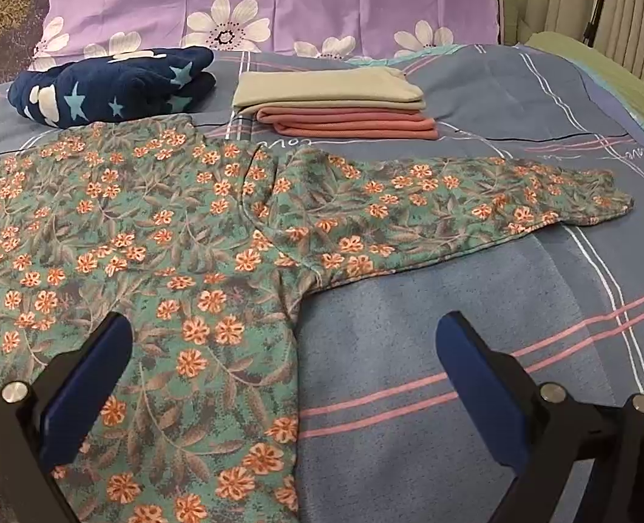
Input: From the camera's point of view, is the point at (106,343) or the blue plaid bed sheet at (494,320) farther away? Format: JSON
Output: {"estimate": "blue plaid bed sheet at (494,320)"}
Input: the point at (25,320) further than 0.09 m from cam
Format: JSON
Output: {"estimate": true}
